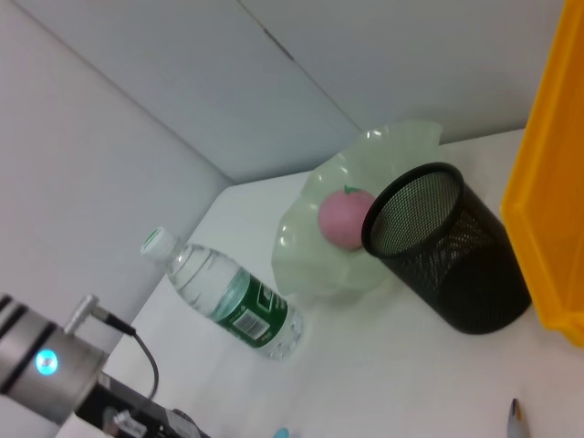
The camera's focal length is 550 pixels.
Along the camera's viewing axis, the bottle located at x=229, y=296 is 51.4 cm out.
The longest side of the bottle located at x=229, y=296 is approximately 18.3 cm.
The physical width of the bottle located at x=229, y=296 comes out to 5.8 cm.
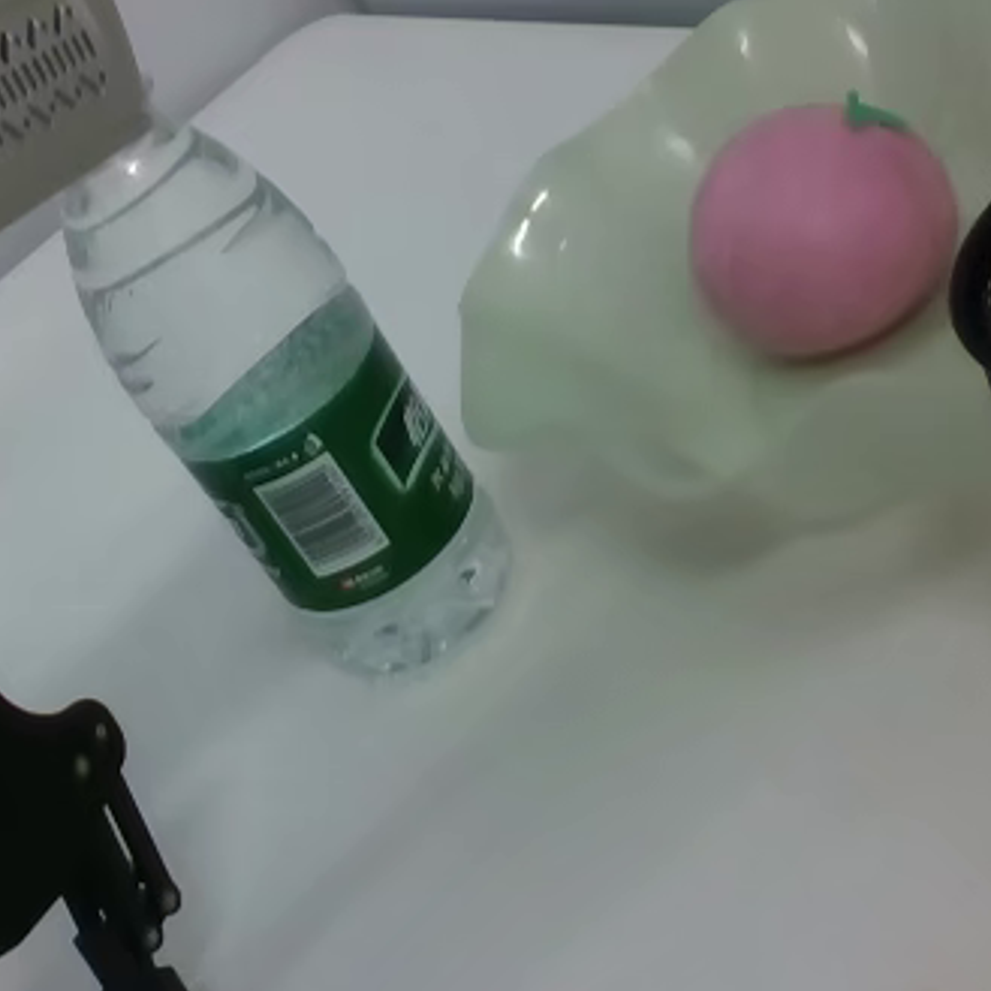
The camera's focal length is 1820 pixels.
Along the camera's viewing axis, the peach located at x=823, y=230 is 44.3 cm out.
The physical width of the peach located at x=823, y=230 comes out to 6.5 cm.
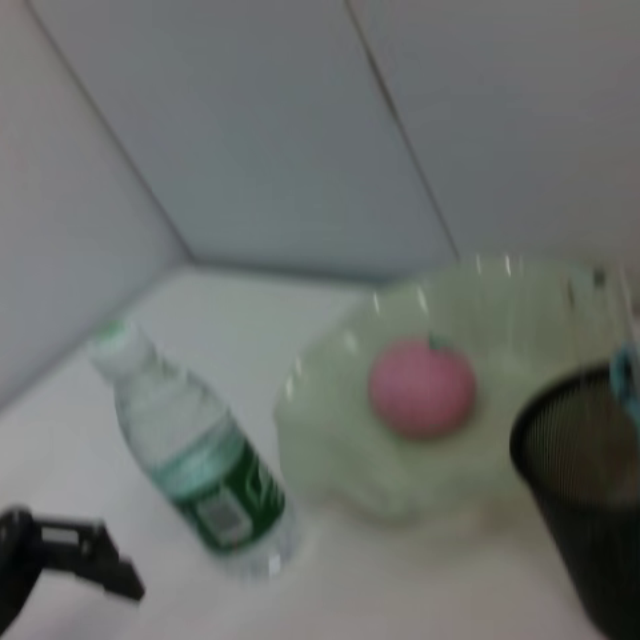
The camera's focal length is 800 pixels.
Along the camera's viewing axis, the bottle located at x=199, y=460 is 43.6 cm out.
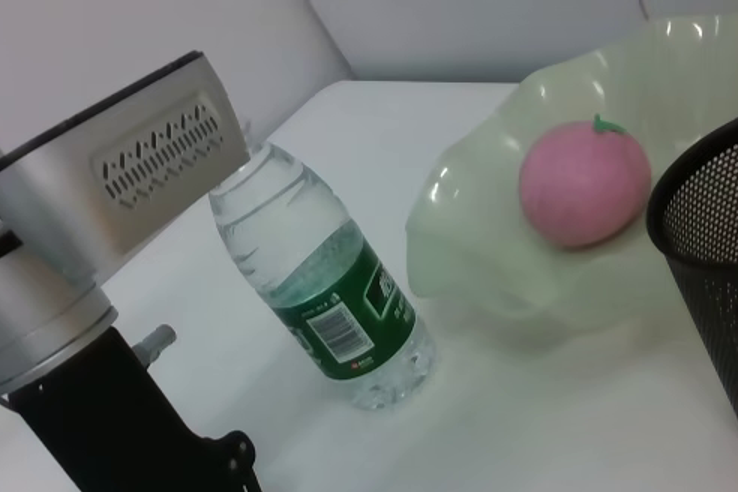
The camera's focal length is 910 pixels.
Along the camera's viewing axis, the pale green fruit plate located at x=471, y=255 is 49.0 cm out.
